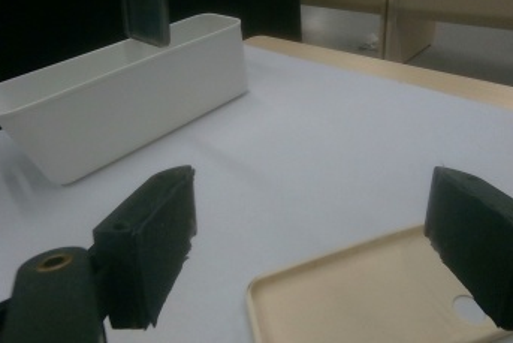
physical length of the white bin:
257 mm
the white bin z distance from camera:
318 mm
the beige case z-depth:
213 mm
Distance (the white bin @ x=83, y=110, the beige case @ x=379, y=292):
312 mm
